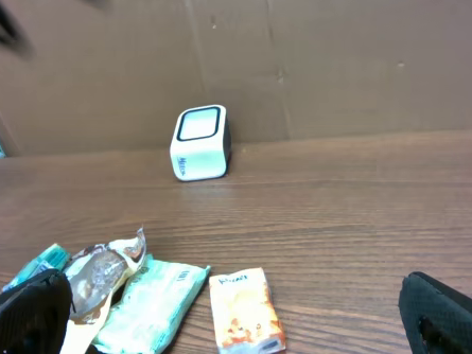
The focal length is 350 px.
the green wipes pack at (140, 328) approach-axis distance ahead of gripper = 5.1 in.
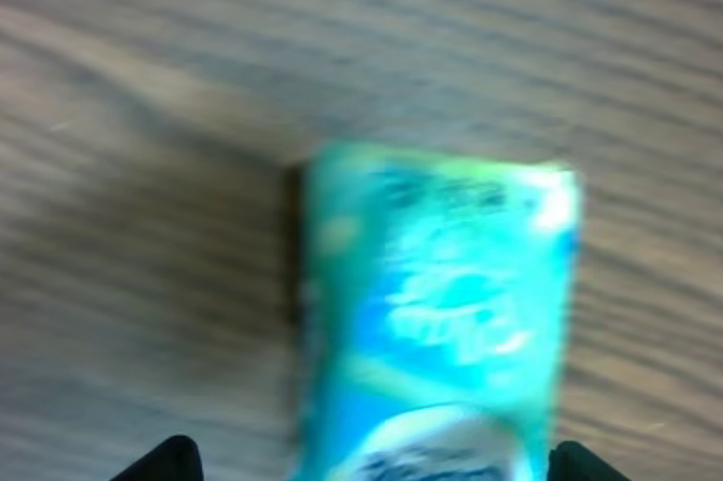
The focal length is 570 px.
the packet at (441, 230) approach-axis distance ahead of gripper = 0.9 in.
